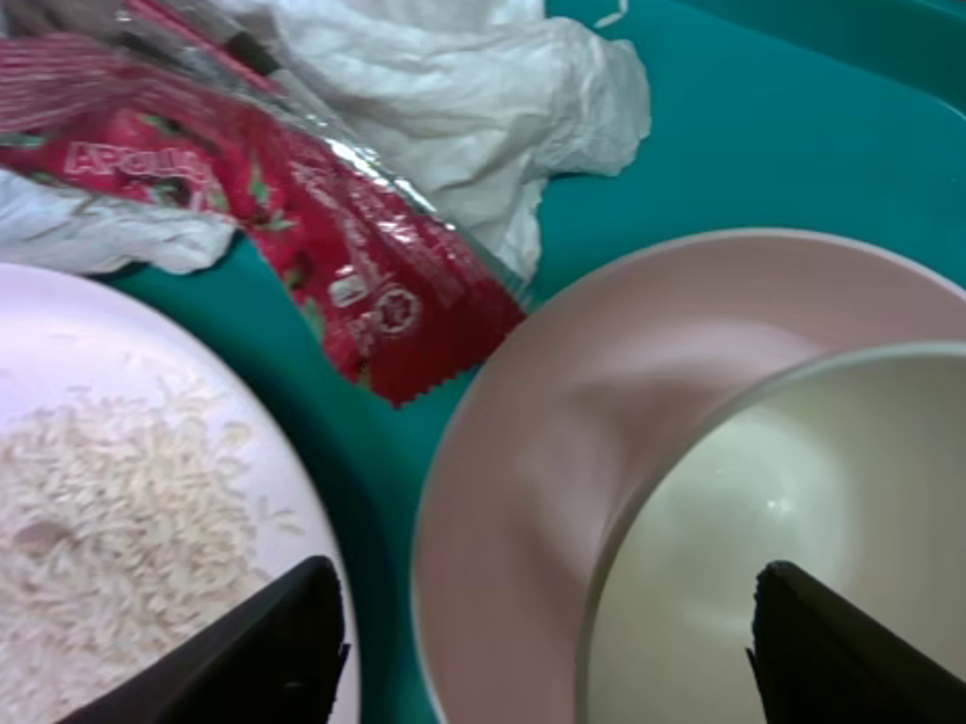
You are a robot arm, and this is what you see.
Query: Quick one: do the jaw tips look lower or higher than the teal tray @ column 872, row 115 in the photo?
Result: Lower
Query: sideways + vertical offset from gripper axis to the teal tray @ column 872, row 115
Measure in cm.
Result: 7.9 centimetres right, 5.7 centimetres up
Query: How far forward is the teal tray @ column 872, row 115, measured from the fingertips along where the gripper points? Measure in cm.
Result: About 9.9 centimetres
